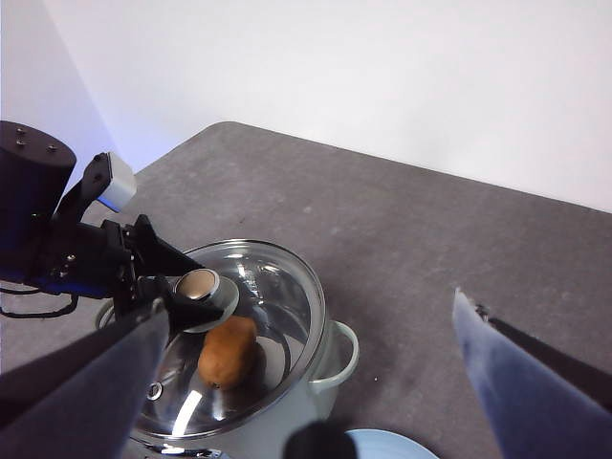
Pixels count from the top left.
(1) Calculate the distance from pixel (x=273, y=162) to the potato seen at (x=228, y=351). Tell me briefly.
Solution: Looks like 53.1cm.
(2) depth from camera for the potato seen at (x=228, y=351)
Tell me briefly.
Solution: Roughly 46.3cm from the viewpoint.
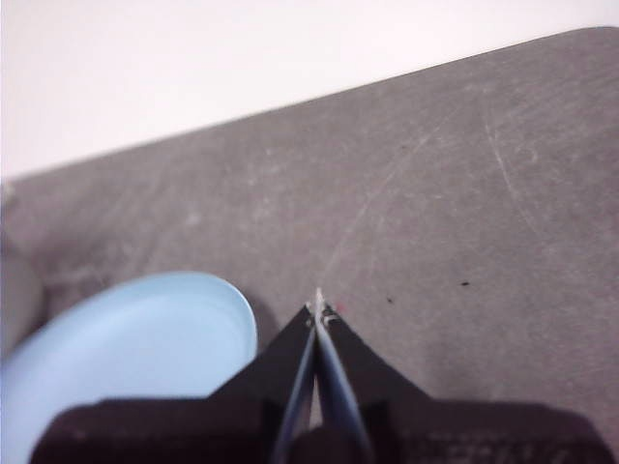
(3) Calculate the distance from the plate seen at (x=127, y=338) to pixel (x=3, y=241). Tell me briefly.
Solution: Looks like 12.1cm.
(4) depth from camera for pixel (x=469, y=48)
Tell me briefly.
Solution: Roughly 72.8cm from the viewpoint.
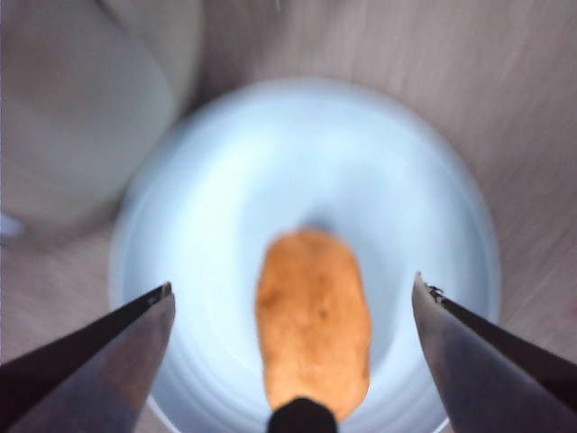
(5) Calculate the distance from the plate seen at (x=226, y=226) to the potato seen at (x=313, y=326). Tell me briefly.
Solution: Looks like 8.8cm.
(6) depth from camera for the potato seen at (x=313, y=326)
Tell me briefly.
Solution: Roughly 17.5cm from the viewpoint.
